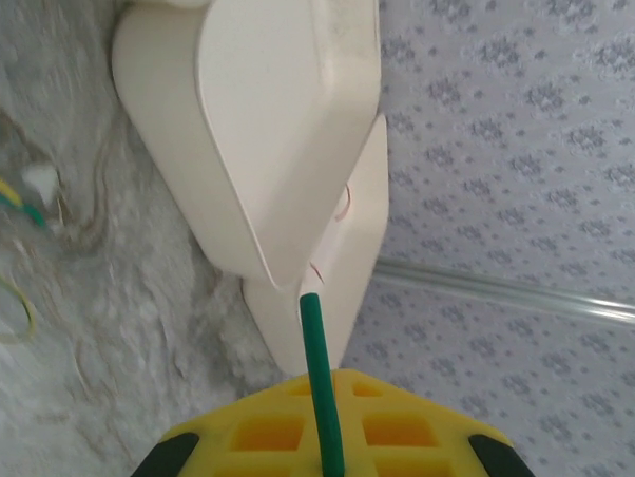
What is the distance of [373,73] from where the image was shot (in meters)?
0.558

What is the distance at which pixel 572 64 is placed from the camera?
1.610 feet

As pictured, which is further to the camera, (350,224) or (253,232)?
(350,224)

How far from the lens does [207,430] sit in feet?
0.215

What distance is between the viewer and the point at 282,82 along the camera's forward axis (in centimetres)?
45.8

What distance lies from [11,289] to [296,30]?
38.9cm

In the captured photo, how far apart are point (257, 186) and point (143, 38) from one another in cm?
22.5

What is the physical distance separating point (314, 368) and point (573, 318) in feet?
2.940

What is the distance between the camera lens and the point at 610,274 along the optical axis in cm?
73.0

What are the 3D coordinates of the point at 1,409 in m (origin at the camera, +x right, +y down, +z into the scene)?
(-0.174, 0.094, 0.230)

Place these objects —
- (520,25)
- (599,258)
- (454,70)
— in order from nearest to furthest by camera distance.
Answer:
(520,25) < (454,70) < (599,258)

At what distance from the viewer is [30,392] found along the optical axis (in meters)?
0.243

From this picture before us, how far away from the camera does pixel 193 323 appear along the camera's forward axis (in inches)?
15.21

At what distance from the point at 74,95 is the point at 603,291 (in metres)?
0.886

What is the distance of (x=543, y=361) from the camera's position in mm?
755

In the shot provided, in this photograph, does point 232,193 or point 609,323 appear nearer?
point 232,193

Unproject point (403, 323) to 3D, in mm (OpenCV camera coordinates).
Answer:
(177, 175, 851)

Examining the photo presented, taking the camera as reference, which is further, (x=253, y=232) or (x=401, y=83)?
(x=401, y=83)

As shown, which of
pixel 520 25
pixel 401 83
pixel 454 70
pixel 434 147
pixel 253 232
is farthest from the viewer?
pixel 434 147

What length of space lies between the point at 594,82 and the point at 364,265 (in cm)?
41.6

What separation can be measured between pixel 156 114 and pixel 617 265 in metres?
0.785

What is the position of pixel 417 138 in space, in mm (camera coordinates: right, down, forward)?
(158, -158, 651)

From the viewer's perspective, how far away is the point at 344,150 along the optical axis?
0.522m
